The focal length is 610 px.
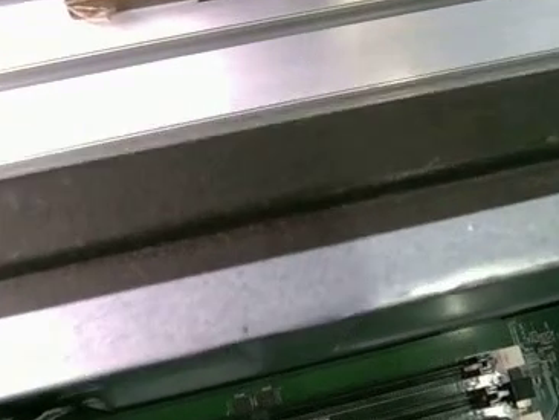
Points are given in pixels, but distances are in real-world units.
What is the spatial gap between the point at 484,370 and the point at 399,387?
0.091ft

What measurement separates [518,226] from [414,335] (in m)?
0.147

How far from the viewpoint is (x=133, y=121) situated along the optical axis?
245 mm

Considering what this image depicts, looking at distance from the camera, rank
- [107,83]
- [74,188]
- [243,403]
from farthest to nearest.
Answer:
1. [107,83]
2. [243,403]
3. [74,188]

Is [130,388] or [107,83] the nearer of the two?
[130,388]

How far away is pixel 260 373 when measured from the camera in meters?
0.191

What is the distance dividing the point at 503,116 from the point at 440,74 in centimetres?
20.9

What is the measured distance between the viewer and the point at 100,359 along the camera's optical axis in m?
0.050

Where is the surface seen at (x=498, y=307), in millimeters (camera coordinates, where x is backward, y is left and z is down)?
(-188, -70, 31)

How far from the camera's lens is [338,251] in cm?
5.3

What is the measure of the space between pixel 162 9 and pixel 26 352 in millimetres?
237

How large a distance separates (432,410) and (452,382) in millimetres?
11

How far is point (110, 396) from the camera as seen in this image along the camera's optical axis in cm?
18.1

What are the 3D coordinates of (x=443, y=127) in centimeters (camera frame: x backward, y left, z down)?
(-5.6, -1.5, -0.7)

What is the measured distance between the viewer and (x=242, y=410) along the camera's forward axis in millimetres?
190

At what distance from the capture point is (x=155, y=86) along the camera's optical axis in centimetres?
25.1

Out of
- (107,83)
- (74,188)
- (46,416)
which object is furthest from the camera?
(107,83)

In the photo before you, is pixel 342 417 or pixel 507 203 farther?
pixel 342 417

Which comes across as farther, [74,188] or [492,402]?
[492,402]

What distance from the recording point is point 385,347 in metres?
0.191

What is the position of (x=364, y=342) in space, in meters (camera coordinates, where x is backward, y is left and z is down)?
(-0.189, -0.027, 0.042)

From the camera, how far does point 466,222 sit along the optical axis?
5.4cm

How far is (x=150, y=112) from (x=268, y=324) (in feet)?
0.681
